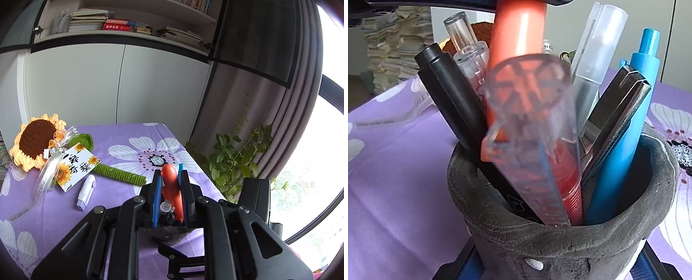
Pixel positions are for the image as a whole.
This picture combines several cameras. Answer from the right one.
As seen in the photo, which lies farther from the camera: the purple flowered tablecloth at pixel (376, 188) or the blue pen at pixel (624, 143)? The purple flowered tablecloth
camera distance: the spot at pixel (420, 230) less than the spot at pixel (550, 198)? No
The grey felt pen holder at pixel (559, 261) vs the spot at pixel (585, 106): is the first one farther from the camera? No
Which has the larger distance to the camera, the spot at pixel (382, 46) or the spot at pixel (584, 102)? The spot at pixel (382, 46)
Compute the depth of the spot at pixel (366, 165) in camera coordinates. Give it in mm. 237 mm
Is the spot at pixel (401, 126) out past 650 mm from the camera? No
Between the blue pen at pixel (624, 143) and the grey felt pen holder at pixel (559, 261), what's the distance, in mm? 44 mm
